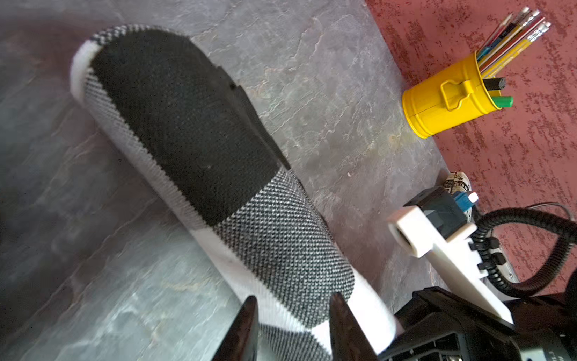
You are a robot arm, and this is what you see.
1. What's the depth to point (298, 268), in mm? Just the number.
130
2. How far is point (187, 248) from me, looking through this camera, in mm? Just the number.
168
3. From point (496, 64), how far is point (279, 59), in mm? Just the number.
316
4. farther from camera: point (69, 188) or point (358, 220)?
point (358, 220)
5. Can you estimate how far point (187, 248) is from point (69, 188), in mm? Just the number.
75
